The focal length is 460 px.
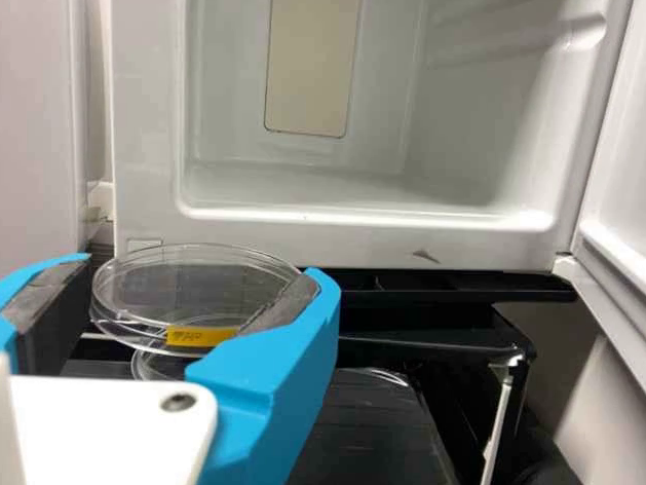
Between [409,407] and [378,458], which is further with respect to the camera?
[409,407]

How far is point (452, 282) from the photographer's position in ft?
1.109

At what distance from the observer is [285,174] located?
542 millimetres

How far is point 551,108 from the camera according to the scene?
347 millimetres

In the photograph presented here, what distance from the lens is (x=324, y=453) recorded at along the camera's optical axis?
0.199 meters

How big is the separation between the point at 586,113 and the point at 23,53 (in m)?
0.359

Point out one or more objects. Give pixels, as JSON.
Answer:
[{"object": "petri dish", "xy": [168, 289]}]

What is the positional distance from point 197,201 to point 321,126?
298 millimetres

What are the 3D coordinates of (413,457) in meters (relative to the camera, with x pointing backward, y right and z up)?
(-0.201, 0.039, -0.093)

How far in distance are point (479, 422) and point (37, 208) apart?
355mm

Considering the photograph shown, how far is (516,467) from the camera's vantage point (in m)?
0.371

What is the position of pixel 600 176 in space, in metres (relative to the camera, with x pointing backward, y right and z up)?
(-0.296, 0.176, 0.042)

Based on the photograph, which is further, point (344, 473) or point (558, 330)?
point (558, 330)

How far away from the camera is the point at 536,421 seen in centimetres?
43.1

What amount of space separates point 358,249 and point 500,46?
9.67 inches

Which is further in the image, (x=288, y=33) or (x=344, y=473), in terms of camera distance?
(x=288, y=33)

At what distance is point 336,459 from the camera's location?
0.645ft

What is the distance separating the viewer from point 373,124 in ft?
1.881
